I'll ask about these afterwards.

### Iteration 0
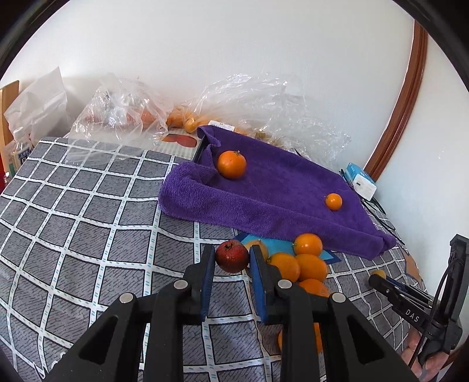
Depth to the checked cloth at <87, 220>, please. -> 13.3 centimetres
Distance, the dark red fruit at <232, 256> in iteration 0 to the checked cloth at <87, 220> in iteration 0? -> 14.3 centimetres
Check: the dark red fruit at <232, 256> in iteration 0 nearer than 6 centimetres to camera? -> nope

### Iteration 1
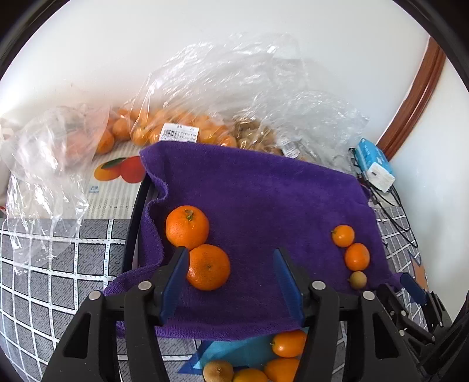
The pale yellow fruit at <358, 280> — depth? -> 17.3 centimetres
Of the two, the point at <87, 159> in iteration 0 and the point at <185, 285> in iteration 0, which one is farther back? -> the point at <87, 159> in iteration 0
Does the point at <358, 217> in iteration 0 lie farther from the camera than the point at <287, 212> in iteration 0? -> yep
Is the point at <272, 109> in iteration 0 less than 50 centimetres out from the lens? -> yep
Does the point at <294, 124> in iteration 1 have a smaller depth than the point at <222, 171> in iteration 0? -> nope
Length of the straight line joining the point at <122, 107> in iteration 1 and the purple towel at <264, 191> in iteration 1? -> 27.0 centimetres
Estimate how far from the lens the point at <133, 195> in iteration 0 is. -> 17.9 centimetres
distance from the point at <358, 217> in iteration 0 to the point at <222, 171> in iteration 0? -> 27.6 centimetres
